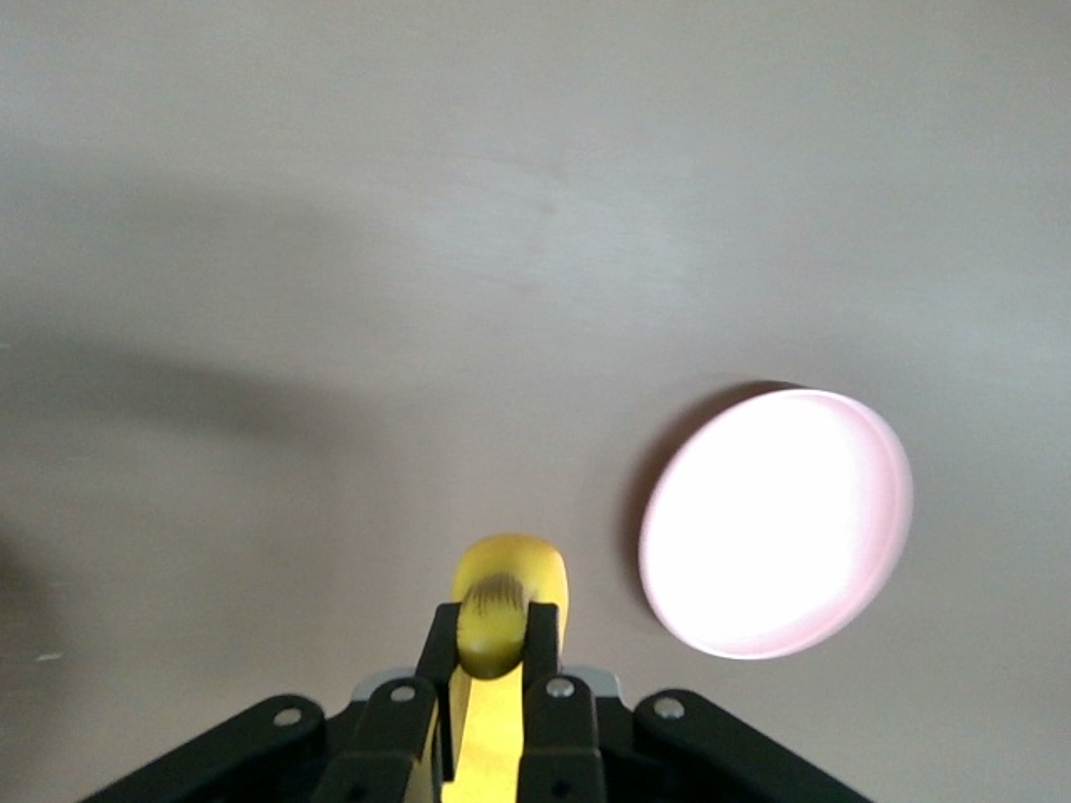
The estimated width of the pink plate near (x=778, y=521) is 20 centimetres.
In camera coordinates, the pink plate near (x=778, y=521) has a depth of 44 centimetres.
